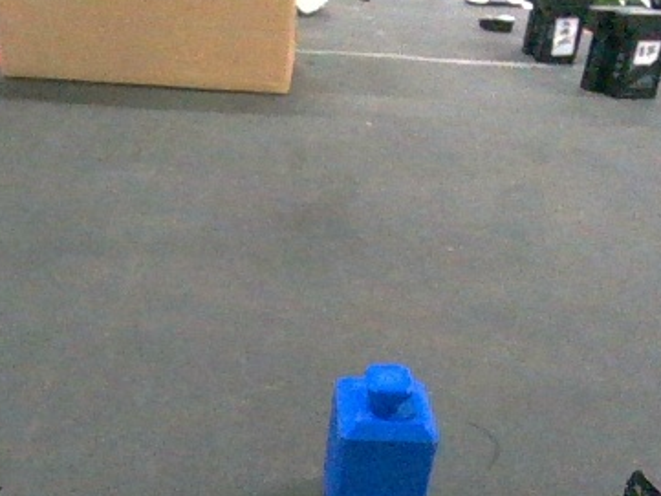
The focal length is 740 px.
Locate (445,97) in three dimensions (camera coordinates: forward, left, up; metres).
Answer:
(1.252, -0.182, 0.239)

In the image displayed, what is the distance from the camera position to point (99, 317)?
21.23 inches

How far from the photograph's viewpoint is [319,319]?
56.8 centimetres

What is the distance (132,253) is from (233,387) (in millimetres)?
221

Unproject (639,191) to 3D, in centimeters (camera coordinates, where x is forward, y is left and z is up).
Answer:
(90.6, -35.3, 6.3)

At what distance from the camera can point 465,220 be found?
2.551ft

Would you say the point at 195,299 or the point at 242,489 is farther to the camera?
the point at 195,299

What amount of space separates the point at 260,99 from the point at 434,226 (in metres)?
0.479

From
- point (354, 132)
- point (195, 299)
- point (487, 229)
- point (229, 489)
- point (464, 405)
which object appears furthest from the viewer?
point (354, 132)

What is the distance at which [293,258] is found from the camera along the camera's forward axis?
0.660m

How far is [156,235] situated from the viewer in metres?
0.686

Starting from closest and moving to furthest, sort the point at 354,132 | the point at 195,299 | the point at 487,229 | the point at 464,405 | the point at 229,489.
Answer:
the point at 229,489 < the point at 464,405 < the point at 195,299 < the point at 487,229 < the point at 354,132

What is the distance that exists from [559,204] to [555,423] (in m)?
0.418

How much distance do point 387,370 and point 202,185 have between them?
0.500m

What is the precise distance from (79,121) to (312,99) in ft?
1.176

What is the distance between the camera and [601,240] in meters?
0.761

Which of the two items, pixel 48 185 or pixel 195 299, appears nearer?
pixel 195 299

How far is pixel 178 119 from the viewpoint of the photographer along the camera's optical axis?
3.346ft

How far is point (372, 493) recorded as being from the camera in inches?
13.77

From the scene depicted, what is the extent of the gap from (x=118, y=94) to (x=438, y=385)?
801mm

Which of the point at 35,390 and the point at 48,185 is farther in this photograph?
the point at 48,185

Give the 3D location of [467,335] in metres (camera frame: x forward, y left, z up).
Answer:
(0.565, -0.102, -0.067)

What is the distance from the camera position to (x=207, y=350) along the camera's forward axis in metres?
0.512
